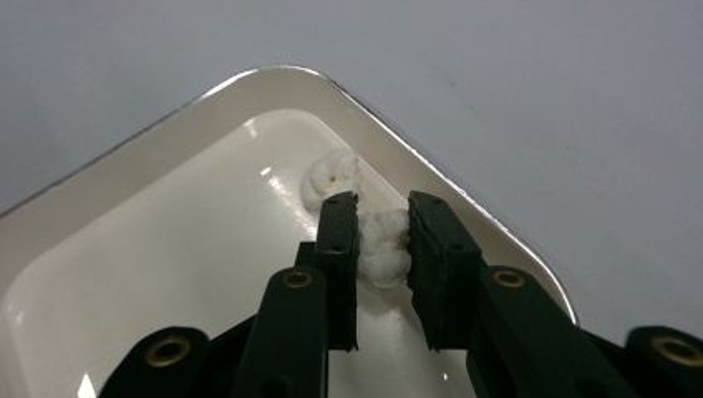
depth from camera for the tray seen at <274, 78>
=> about 0.145 m
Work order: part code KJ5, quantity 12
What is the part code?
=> The part code is KJ5.
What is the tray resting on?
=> It is resting on a plain, light grey surface.
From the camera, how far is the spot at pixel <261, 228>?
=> about 0.128 m
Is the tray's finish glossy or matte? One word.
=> Glossy
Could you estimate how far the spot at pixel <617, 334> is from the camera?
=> about 0.105 m
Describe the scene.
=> A black two-jaw gripper is reaching into a shallow, glossy off-white tray with rounded corners. A lumpy white object is between its jaws, and another similar white piece lies just beyond it near the tray's corner. The tray sits on a plain grey surface.
